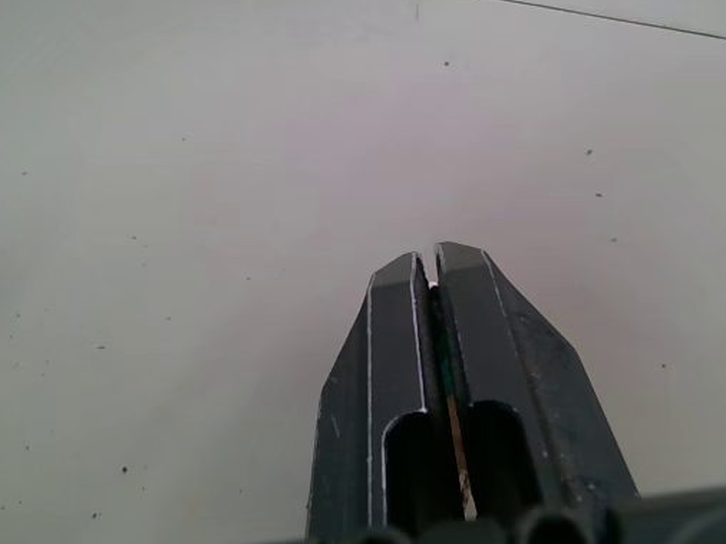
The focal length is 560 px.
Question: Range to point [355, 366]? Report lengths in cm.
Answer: 7.0cm

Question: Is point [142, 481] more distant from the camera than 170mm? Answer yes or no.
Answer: No

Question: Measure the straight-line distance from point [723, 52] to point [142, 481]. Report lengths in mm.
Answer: 171mm

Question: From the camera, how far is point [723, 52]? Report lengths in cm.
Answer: 14.7cm

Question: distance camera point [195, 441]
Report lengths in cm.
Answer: 8.7cm

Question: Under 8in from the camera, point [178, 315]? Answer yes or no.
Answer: Yes

